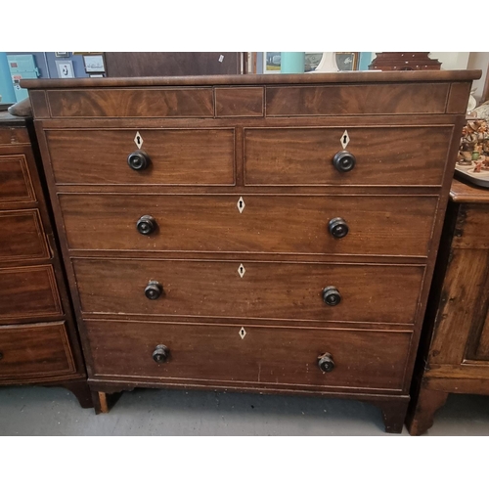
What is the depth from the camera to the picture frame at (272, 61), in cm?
185.3
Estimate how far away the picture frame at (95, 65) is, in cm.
260.9
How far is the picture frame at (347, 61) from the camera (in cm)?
177.6
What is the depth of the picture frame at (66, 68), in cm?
276.0
